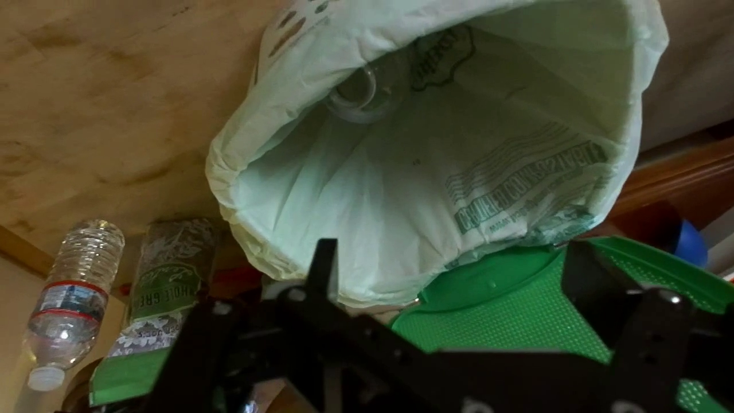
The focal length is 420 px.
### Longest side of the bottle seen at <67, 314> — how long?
Somewhere around 0.195 m.

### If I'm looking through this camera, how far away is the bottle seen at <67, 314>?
Roughly 0.430 m.

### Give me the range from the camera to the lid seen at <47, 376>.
0.408 m or so.

